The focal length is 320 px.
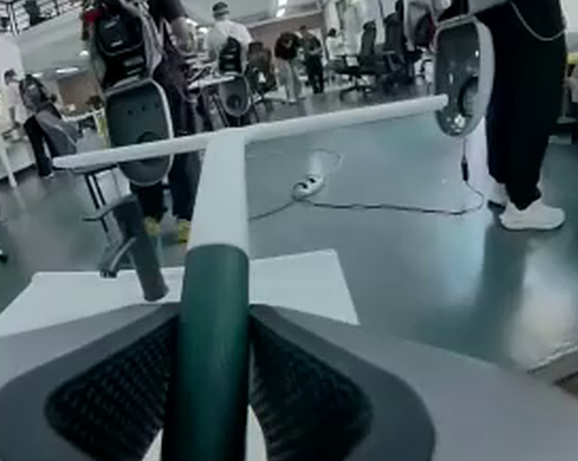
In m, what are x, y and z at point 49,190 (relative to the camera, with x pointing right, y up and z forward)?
(-2.514, 0.313, 2.797)

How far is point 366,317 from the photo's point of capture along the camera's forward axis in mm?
1066

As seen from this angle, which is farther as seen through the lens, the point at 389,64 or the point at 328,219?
the point at 389,64

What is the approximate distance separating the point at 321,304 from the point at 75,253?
1.69 m

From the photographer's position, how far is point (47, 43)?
479.4 centimetres

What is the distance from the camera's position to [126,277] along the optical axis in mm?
548

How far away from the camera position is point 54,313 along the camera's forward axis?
47.3 centimetres

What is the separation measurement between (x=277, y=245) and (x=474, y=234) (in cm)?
84.7

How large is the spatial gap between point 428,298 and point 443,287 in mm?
76

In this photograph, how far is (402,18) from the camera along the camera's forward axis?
149.12 inches

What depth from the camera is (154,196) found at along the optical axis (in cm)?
170.0

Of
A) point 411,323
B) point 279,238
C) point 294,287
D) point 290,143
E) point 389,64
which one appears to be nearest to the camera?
point 294,287

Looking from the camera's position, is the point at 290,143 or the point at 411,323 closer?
the point at 411,323

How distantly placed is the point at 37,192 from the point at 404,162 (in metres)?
3.50

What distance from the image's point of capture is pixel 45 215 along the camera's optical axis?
2157 millimetres

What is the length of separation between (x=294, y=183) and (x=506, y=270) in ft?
4.28

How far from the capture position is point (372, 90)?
4.78 meters

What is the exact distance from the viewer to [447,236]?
4.445ft

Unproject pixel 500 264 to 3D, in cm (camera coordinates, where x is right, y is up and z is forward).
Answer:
(77.6, -15.3, 115.0)

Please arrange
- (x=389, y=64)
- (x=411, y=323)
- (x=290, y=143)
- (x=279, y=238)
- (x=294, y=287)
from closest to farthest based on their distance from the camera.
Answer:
1. (x=294, y=287)
2. (x=411, y=323)
3. (x=279, y=238)
4. (x=290, y=143)
5. (x=389, y=64)

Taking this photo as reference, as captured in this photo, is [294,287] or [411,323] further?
[411,323]

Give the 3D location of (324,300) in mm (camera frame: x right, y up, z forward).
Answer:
(50, -99, 470)

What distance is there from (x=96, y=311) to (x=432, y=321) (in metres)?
0.93
